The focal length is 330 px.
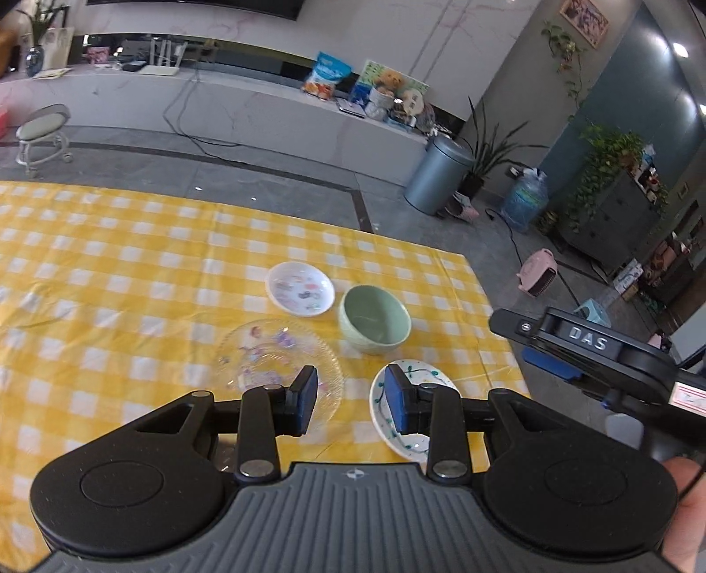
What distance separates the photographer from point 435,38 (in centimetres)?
135.4

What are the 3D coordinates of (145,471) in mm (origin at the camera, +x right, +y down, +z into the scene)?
(-43, 36, 50)

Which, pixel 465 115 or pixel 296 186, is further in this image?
pixel 465 115

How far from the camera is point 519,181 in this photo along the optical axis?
2084 millimetres

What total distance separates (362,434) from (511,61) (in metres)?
2.15

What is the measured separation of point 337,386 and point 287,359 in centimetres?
6.6

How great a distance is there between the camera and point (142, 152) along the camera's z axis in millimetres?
1157

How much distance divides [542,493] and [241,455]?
0.06 metres

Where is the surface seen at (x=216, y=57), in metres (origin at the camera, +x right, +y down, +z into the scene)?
(-0.720, -1.242, 1.284)

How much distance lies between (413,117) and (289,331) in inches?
65.41

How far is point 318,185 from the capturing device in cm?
146.7

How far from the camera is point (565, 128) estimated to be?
1.81 meters

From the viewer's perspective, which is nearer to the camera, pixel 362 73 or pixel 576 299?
pixel 362 73

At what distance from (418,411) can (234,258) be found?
40.7 centimetres

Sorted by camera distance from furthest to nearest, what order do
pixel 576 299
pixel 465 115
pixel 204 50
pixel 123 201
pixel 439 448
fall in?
pixel 576 299, pixel 465 115, pixel 204 50, pixel 123 201, pixel 439 448

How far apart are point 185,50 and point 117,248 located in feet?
5.01

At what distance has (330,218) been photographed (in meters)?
1.33

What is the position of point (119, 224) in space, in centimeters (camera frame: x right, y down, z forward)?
(-35.2, -10.6, 39.6)

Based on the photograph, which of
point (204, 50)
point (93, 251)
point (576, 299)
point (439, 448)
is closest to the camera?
point (439, 448)

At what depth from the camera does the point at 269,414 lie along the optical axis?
0.08 meters

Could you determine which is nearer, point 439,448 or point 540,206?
point 439,448

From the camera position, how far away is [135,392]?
0.27 metres

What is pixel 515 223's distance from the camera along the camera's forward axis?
2.18 m
